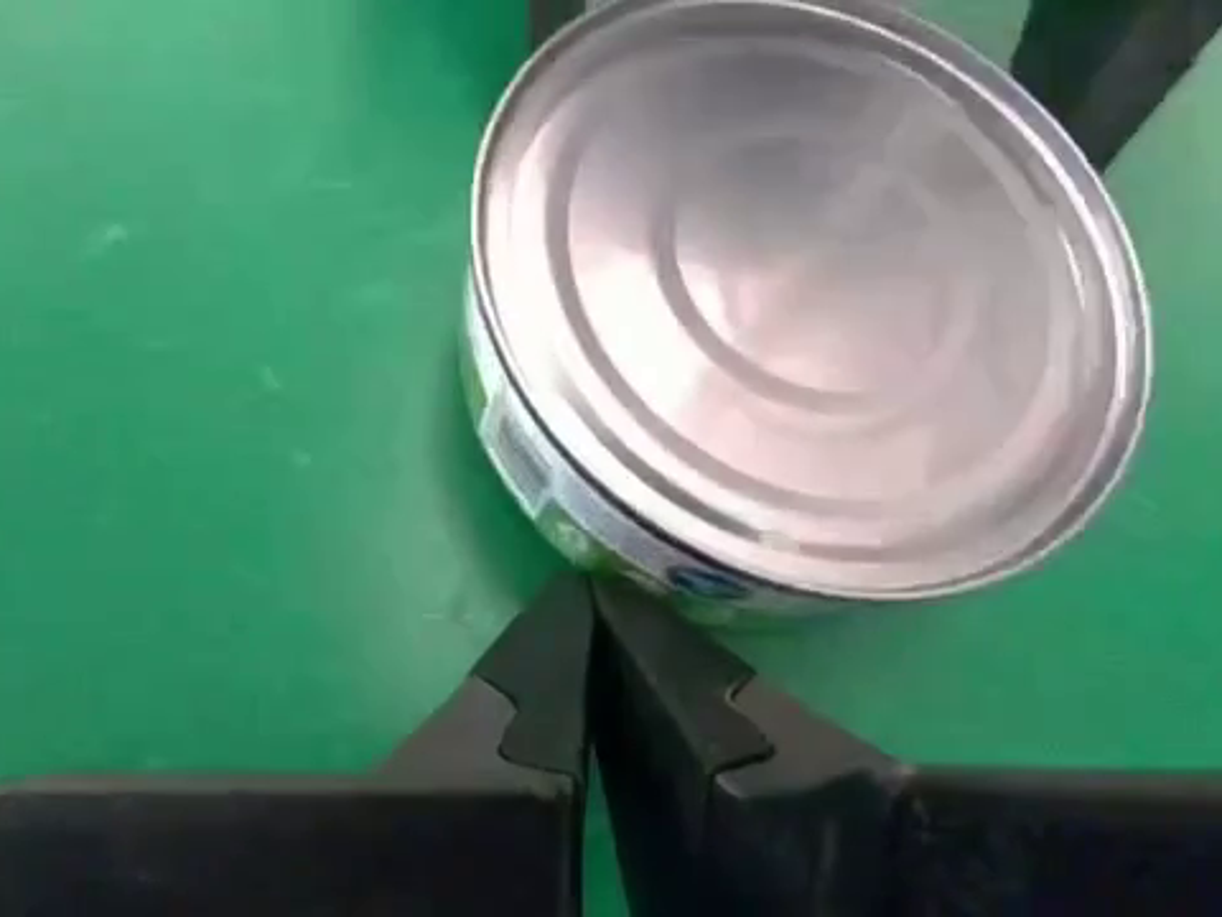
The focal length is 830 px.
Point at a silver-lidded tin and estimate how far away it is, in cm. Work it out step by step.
Pixel: (810, 301)
Opposite edges: (469, 304), (1146, 304)
Size in pixels = 1146 − 469 = 677 px
True size ≈ 8.0 cm
Depth = focal length × true size ÷ size in pixels = 830 × 8.0 ÷ 677 = 9.8 cm
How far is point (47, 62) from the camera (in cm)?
13.5
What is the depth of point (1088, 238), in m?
0.099
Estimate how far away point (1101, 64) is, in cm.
11.3
